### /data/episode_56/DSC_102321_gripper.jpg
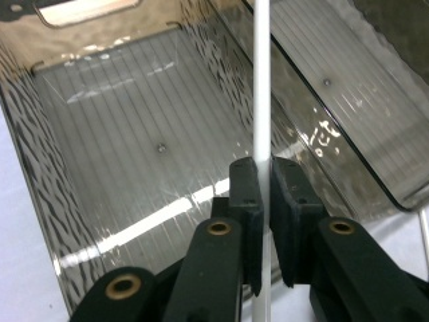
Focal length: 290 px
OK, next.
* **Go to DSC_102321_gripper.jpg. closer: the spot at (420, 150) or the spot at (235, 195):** The spot at (235, 195).
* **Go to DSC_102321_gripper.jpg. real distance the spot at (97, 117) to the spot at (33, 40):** 84 millimetres.
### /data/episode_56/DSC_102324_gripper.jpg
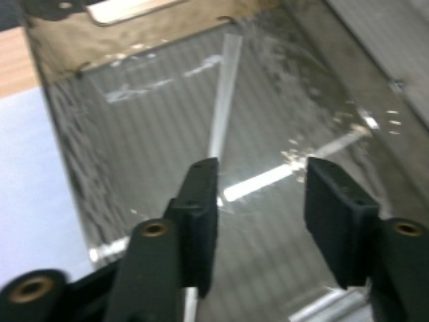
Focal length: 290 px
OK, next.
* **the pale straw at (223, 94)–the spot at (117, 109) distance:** 88 millimetres.
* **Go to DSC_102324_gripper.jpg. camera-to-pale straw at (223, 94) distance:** 246 millimetres.
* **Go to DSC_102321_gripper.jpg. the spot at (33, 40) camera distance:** 262 millimetres.
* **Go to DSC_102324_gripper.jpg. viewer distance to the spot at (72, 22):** 227 millimetres.
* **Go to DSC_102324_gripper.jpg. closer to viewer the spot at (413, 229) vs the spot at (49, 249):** The spot at (413, 229).
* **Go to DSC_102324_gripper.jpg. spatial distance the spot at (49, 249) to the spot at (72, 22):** 166 millimetres.
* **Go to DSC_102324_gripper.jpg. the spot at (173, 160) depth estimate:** 227 millimetres.
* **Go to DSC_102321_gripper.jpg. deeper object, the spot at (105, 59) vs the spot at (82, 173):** The spot at (105, 59).
